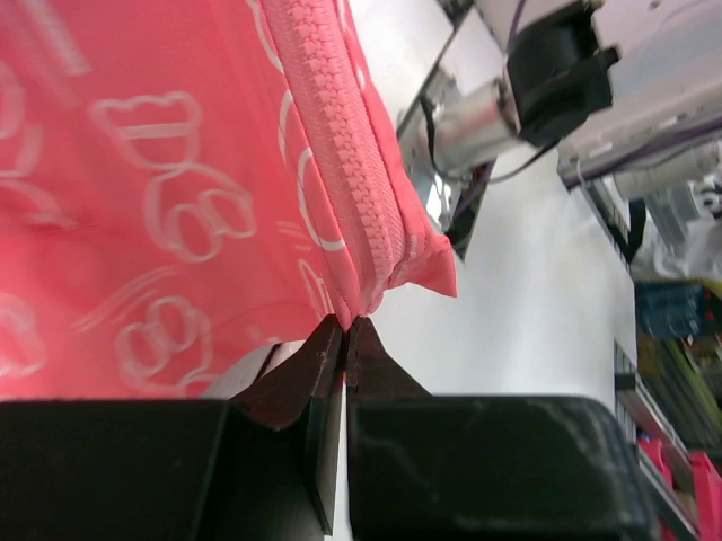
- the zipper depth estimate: 12 centimeters
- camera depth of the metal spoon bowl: Metal spoon bowl not visible
